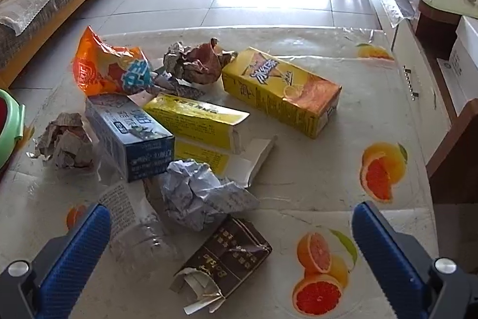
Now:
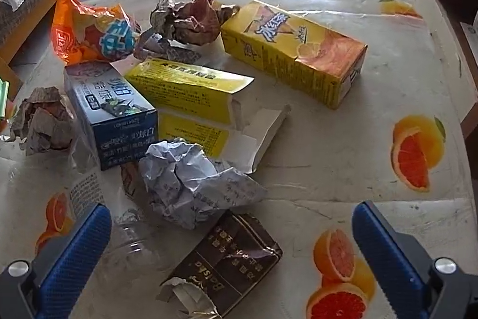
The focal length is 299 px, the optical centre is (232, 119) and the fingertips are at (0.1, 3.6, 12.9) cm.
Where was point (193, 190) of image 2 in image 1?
[203, 198]
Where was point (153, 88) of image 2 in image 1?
[167, 119]
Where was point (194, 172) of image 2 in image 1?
[204, 184]
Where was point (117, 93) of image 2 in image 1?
[140, 121]
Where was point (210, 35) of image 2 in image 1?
[212, 77]
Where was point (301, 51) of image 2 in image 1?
[287, 92]
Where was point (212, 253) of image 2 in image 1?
[217, 247]
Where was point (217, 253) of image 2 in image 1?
[221, 248]
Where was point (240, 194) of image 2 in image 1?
[239, 202]
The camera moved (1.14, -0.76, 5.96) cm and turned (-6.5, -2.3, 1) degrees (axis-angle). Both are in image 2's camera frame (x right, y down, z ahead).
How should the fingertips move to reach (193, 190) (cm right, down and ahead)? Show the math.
Same point in image 1: (203, 198)
Lens distortion: small
With the camera's turn undone = (203, 198) rotated by (6.5, 2.3, -1) degrees = (217, 163)
Shift in y = 163 − 190 = -27 px
Pixels from centre = 163 − 119 = 44 px
Depth = (focal length × move down − pixels from centre × move ahead) ÷ shift = (299 × (-0.76) − 44 × 5.96) ÷ (-27) = (-227.24 − 262.24) ÷ (-27) = -489.48 ÷ (-27) = 18.1 cm
Right of the camera = (x − centre x) × depth ÷ focal length = (193 − 232) × 18.1 ÷ 299 = -2.4 cm
Down from the camera = (y − centre y) × depth ÷ focal length = (190 − 119) × 18.1 ÷ 299 = 4.3 cm
Offset = (right, down, depth) − fingertips = (-2.4, 4.3, 18.1) − (0.1, 3.6, 12.9) = (-2.5, 0.7, 5.2) cm
Between the fingers? no
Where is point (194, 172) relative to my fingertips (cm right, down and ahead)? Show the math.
Same point in image 1: (204, 184)
Lens distortion: small
With the camera's turn undone = (204, 184) rotated by (6.5, 2.3, -1) degrees = (217, 149)
Shift in x = 217 − 194 = 23 px
Pixels from centre = 217 − 232 = -15 px
Depth = (focal length × move right − pixels from centre × move ahead) ÷ shift = (299 × 1.14 − (-15) × 5.96) ÷ 23 = (340.86 − (-89.4)) ÷ 23 = 430.26 ÷ 23 = 18.7 cm
Right of the camera = (x − centre x) × depth ÷ focal length = (194 − 232) × 18.7 ÷ 299 = -2.4 cm
Down from the camera = (y − centre y) × depth ÷ focal length = (172 − 119) × 18.7 ÷ 299 = 3.3 cm
Offset = (right, down, depth) − fingertips = (-2.4, 3.3, 18.7) − (0.1, 3.6, 12.9) = (-2.5, -0.3, 5.8) cm
Between the fingers? no
